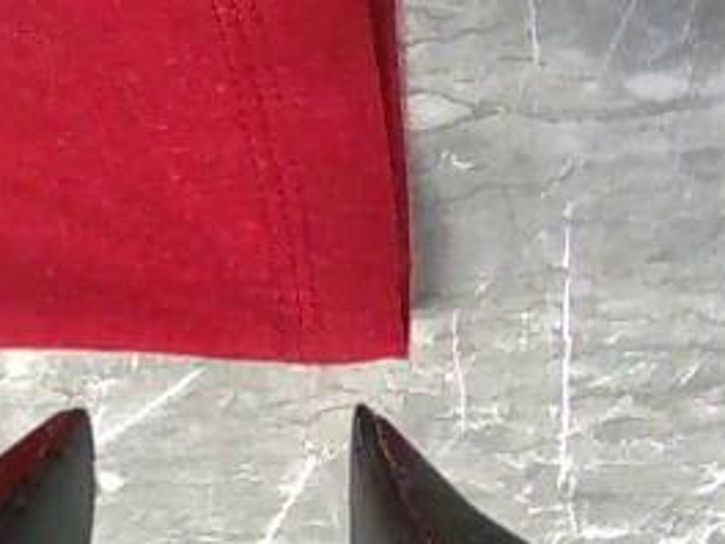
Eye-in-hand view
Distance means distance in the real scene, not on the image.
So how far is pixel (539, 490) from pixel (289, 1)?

147 millimetres

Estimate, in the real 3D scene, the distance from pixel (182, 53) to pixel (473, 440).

121 millimetres

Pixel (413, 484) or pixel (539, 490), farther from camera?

pixel (539, 490)

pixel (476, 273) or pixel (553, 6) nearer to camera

pixel (553, 6)

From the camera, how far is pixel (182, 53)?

181 millimetres

